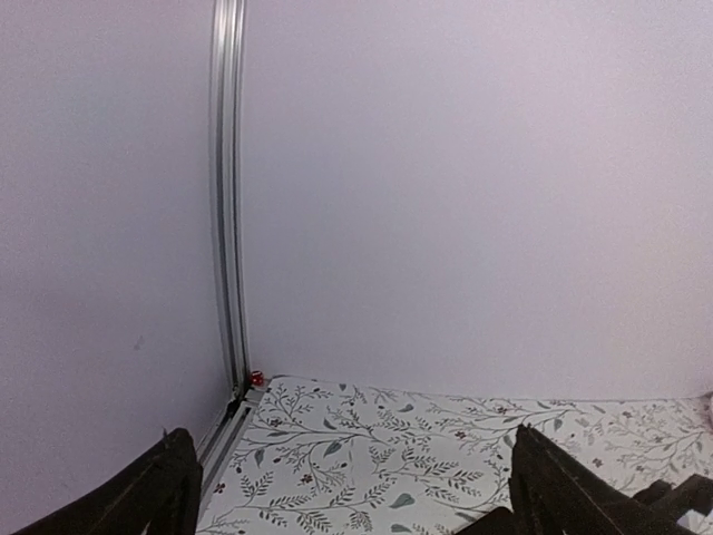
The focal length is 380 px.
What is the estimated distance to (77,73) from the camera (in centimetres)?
21.6

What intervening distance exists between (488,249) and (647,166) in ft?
0.869

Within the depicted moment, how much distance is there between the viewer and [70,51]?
20.2 centimetres

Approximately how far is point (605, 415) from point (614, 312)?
0.584ft

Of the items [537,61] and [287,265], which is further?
[287,265]

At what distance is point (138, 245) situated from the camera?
1.105 ft

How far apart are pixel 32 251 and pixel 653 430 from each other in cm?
81.7

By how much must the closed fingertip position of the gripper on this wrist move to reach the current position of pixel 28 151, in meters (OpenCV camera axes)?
(-0.225, -0.129, 0.095)

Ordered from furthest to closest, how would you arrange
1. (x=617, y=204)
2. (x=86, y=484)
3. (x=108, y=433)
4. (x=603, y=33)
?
(x=617, y=204) → (x=603, y=33) → (x=108, y=433) → (x=86, y=484)

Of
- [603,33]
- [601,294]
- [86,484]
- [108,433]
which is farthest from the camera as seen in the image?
[601,294]

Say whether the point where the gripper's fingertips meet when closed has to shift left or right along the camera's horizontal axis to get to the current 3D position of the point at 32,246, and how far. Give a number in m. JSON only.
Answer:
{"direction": "left", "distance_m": 0.230}

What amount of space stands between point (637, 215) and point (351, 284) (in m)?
0.424

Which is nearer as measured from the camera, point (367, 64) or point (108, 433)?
point (108, 433)

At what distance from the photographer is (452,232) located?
1.573 feet

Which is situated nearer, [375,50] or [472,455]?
[375,50]

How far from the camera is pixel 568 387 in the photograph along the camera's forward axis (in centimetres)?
53.4

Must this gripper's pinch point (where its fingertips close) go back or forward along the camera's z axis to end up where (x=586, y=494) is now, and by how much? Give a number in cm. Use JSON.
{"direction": "back", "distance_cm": 3.7}

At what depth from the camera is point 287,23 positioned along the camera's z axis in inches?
16.27

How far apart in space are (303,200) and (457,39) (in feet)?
0.934

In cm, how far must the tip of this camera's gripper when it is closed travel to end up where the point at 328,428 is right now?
43.7

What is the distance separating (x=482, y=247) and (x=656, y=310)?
325 millimetres

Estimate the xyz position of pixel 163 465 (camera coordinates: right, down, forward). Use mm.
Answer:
(-45, 48, 74)

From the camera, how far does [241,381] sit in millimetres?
586

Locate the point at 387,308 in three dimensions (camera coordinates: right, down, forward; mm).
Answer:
(48, 64, 530)

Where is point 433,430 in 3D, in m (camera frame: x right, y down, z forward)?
(0.114, 0.237, 0.492)

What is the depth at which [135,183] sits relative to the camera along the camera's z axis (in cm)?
31.9

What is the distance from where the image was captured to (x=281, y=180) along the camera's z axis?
0.487 metres
